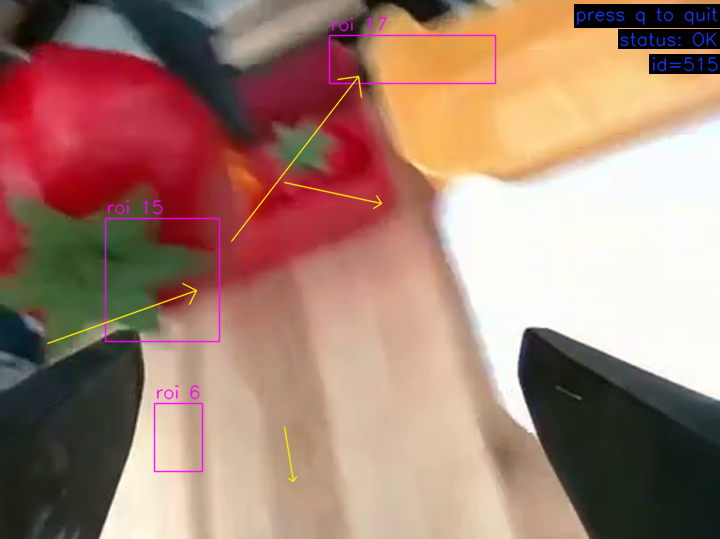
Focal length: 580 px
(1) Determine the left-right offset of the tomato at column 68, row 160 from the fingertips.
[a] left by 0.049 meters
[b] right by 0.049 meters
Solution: [a] left by 0.049 meters
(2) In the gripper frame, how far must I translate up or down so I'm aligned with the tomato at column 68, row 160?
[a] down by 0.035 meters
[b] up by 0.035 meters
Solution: [b] up by 0.035 meters
